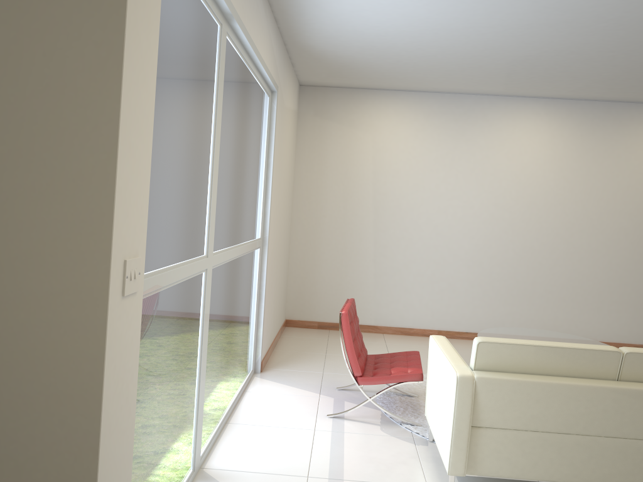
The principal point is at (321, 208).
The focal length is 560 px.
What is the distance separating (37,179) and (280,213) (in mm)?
4541

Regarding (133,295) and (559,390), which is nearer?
(133,295)

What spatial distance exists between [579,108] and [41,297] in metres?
7.14

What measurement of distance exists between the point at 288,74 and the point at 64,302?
4823 millimetres

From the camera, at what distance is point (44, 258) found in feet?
4.95

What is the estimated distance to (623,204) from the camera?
7.13m

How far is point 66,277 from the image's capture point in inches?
59.3

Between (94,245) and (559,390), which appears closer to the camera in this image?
(94,245)

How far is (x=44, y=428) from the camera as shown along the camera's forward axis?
4.95 feet

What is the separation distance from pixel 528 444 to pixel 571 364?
49 centimetres

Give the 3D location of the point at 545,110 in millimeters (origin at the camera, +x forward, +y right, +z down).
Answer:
(7183, 2901, -1259)

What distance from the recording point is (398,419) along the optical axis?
424 centimetres

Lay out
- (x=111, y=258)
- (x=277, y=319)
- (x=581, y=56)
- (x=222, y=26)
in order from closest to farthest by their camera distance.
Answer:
1. (x=111, y=258)
2. (x=222, y=26)
3. (x=581, y=56)
4. (x=277, y=319)

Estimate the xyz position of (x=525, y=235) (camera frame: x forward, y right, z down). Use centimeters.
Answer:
(719, 264, 36)

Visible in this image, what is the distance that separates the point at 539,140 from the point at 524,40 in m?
2.51

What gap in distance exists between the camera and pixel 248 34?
3663mm

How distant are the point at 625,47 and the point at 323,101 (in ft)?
11.7

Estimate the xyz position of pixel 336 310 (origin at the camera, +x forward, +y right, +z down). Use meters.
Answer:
(7.29, 0.19, 1.35)

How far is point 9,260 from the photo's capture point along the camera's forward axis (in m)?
1.51

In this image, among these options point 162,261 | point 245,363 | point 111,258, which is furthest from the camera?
point 245,363

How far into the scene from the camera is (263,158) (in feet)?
16.5

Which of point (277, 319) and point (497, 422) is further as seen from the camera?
point (277, 319)

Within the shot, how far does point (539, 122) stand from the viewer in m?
7.19
